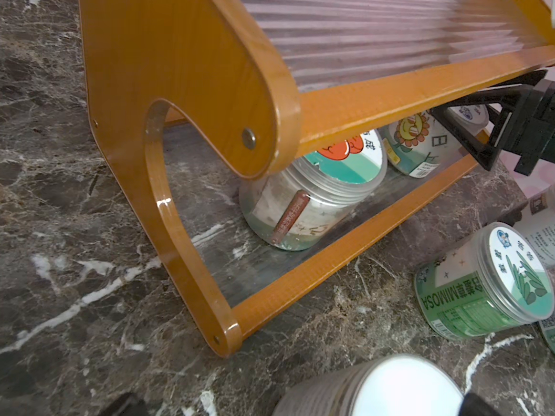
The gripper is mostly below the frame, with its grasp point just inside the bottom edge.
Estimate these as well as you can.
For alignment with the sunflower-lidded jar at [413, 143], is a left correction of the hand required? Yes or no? No
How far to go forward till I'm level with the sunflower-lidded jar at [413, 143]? Roughly 11.5 in
